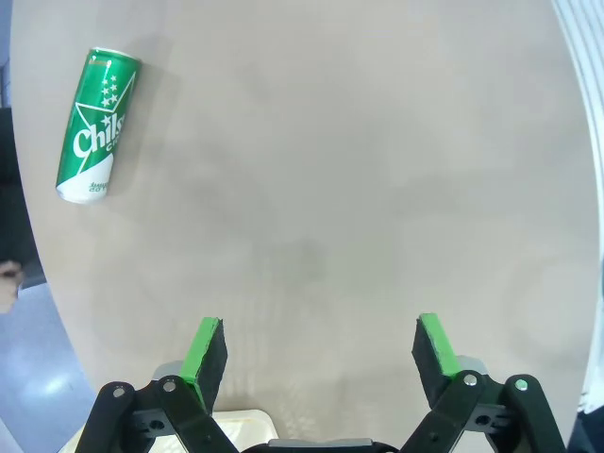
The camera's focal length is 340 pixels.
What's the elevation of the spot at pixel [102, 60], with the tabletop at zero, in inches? 1.8
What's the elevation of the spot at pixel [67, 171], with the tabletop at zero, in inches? 1.9
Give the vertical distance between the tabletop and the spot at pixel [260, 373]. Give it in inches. 0.0
